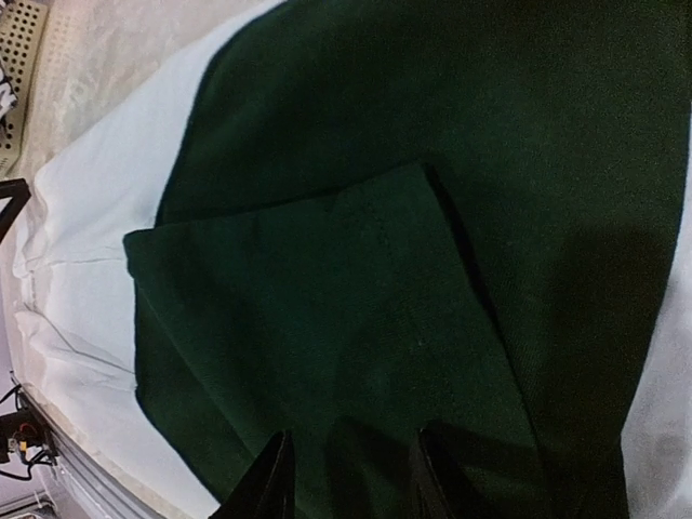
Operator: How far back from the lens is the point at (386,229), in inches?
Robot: 4.3 in
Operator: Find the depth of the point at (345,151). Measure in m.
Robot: 0.117 m
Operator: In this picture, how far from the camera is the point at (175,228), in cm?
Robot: 15.2 cm
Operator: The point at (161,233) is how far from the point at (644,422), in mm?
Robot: 201 mm
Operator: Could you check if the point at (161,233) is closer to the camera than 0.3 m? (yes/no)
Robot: yes
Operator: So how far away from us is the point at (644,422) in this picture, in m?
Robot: 0.078 m
